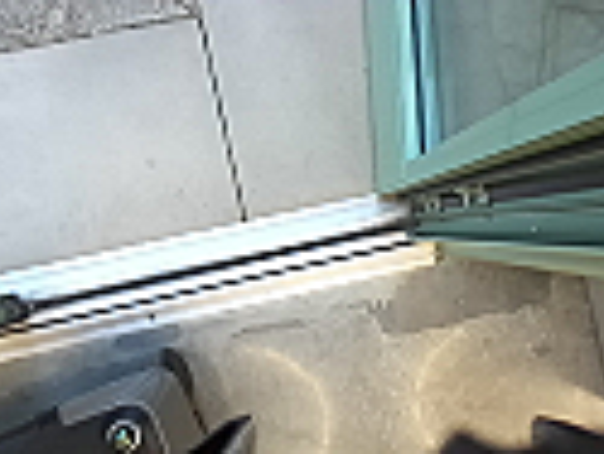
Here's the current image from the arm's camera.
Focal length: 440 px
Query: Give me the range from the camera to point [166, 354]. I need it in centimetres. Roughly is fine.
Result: 105 centimetres
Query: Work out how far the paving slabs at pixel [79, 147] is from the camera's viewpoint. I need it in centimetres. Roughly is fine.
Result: 105 centimetres
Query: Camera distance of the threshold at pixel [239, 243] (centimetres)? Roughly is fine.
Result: 106 centimetres
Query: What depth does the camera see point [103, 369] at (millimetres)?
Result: 1052 millimetres
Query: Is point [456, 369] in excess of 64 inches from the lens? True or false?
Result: false
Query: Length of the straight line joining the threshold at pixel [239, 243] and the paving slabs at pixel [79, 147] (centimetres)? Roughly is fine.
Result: 43 centimetres
